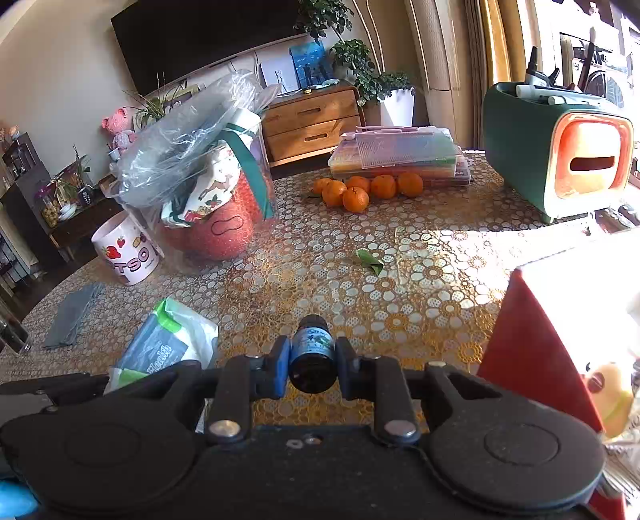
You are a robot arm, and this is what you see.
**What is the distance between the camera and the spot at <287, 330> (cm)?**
26.9 cm

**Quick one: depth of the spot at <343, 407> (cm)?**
20.0 cm

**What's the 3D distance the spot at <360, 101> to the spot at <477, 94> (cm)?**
60.8 cm

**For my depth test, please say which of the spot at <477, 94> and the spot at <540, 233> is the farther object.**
the spot at <477, 94>

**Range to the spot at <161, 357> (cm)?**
15.3 cm

